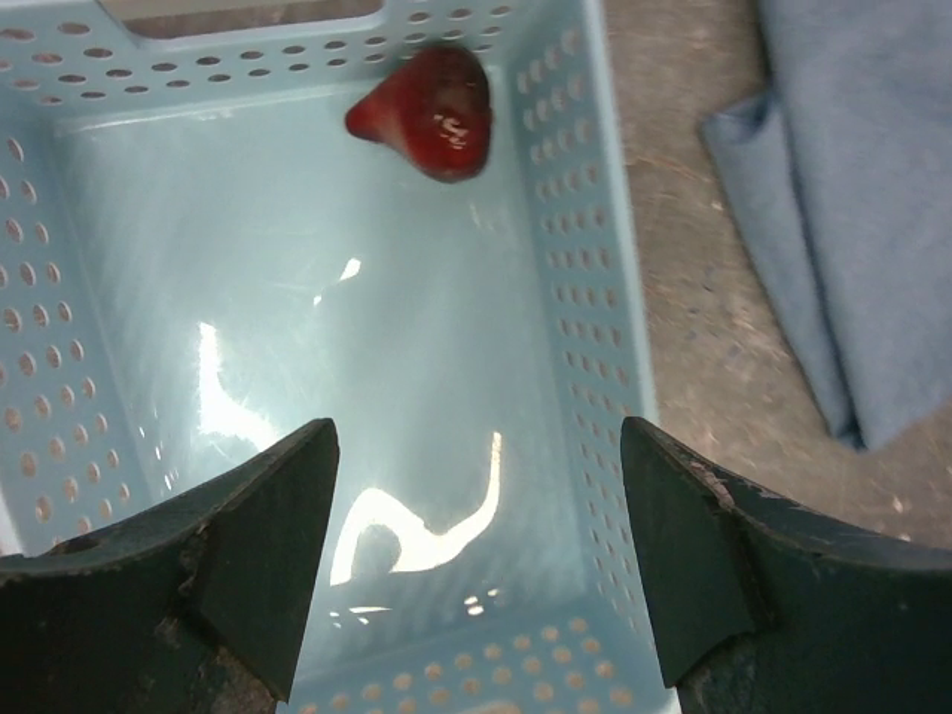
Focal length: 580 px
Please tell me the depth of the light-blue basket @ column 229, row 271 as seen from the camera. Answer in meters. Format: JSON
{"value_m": 0.243}
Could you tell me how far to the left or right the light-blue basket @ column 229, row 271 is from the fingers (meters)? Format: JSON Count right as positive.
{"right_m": -0.104}
